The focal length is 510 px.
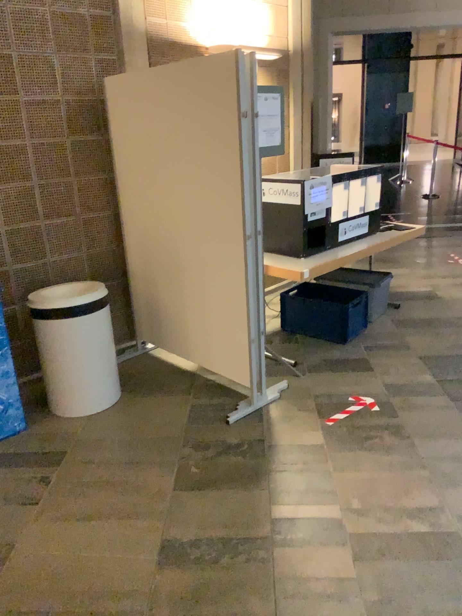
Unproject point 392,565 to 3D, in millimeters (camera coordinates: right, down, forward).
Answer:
(609, 991, 1912)

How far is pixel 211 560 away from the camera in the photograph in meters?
1.99

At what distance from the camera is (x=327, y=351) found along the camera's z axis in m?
3.74

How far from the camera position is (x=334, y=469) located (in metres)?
2.47

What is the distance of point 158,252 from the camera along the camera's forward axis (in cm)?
333

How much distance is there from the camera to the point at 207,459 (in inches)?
102

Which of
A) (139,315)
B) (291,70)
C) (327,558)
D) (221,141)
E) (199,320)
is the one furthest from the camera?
(291,70)

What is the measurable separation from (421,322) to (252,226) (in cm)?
209

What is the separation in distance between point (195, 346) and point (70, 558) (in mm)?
1546

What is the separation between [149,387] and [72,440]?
0.68 meters

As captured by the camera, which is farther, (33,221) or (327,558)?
(33,221)

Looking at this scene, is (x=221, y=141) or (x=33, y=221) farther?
(x=33, y=221)

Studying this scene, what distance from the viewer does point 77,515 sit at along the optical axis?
2.27m

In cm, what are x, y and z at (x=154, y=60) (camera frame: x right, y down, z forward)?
(-56, -178, 376)

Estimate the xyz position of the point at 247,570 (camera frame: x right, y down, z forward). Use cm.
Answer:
(7, 102, 193)

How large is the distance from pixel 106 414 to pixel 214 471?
897 mm

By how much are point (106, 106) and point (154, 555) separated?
2.68 metres

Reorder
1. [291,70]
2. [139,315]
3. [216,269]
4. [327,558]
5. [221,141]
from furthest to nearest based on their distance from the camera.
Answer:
[291,70], [139,315], [216,269], [221,141], [327,558]

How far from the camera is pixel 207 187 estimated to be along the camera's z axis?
283 cm

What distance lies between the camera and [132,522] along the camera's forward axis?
2.21 meters

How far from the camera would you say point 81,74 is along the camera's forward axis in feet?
10.8

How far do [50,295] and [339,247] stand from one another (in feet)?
6.42
